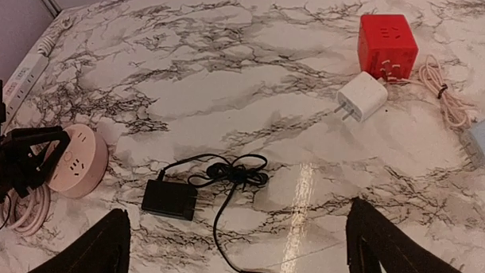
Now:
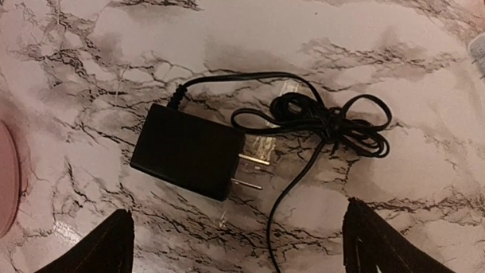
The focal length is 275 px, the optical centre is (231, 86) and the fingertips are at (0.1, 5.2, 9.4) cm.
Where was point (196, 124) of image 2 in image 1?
[168, 184]
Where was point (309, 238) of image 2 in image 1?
[237, 235]
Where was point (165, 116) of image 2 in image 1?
[154, 184]
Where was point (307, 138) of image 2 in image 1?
[228, 184]
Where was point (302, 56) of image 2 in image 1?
[222, 143]
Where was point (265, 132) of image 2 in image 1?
[205, 185]
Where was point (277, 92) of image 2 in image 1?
[209, 164]
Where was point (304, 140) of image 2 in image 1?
[227, 185]
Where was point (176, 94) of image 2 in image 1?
[160, 174]
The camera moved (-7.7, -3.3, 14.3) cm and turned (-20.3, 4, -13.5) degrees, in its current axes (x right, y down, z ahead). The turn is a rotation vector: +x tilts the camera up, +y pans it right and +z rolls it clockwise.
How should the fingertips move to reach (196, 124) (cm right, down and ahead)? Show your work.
Same point in image 1: (168, 184)
Lens distortion: too large to triangulate
Estimated depth ≈ 12.8 cm
Right of the camera = (x − centre x) × depth ÷ focal length = (196 − 231) × 12.8 ÷ 275 = -1.6 cm
Down from the camera = (y − centre y) × depth ÷ focal length = (124 − 86) × 12.8 ÷ 275 = 1.8 cm
From the fingertips = (right, down, depth) − fingertips = (-1.6, 1.8, 12.8) − (0.1, 5.2, 9.4) = (-1.7, -3.4, 3.4) cm
Between the fingers? no
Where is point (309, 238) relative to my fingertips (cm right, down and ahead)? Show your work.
Same point in image 1: (237, 235)
Lens distortion: large, but it has little effect on this depth
Without the rotation = (237, 235) rotated by (20.3, -4, 13.5) degrees = (198, 122)
Disparity in y = 122 − 238 = -116 px
Pixels from centre = 122 − 86 = 36 px
Depth = (focal length × move down − pixels from centre × move ahead) ÷ disparity = (275 × (-3.3) − 36 × 14.3) ÷ (-116) = (-907.5 − 514.8) ÷ (-116) = -1422.3 ÷ (-116) = 12.3 cm
Right of the camera ≈ 4.0 cm
Down from the camera ≈ 7.9 cm
From the fingertips = (right, down, depth) − fingertips = (4.0, 7.9, 12.3) − (0.1, 5.2, 9.4) = (3.9, 2.7, 2.9) cm
Between the fingers? no
